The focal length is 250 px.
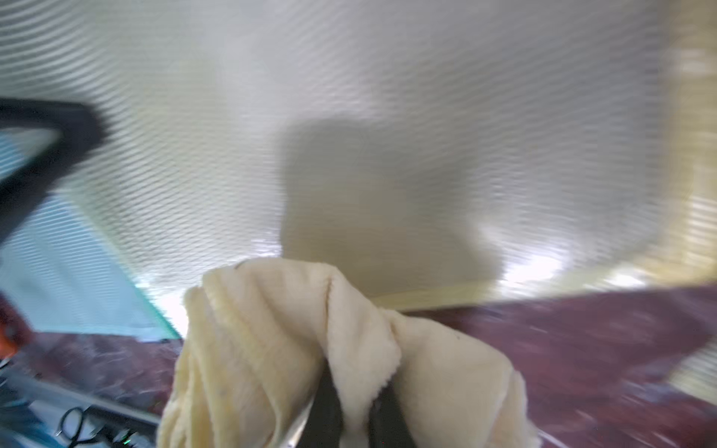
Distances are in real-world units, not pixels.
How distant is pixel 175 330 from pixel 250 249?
12.1 cm

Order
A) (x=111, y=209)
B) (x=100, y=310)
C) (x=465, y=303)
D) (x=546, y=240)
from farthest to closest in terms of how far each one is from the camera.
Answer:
(x=100, y=310), (x=111, y=209), (x=465, y=303), (x=546, y=240)

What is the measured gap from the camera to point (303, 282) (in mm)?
88

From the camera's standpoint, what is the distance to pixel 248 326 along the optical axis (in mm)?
79

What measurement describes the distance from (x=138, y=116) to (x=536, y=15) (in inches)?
6.50

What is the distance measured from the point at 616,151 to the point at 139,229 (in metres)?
0.234

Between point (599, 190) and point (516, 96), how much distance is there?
4.3 cm

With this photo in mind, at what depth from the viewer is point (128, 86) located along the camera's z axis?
0.116 m

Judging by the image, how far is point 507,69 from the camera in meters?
0.080

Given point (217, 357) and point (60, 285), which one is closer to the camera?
point (217, 357)

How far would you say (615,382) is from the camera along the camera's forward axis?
119 millimetres

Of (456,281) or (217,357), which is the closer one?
(217,357)

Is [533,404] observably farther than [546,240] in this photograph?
Yes

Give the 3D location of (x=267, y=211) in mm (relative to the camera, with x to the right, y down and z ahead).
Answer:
(-43, -5, 126)

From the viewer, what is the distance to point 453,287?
0.119 meters

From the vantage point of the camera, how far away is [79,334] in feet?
0.839

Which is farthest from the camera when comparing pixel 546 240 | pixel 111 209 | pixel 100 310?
pixel 100 310

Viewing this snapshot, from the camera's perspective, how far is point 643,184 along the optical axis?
0.083 metres

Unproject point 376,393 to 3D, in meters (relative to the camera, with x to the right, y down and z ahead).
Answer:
(0.007, 0.045, 0.071)

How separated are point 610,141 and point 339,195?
9.6 centimetres

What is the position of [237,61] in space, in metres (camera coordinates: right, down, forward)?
(-0.045, -0.059, 0.099)

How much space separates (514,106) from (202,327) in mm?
122

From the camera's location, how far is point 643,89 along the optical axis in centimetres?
7.4
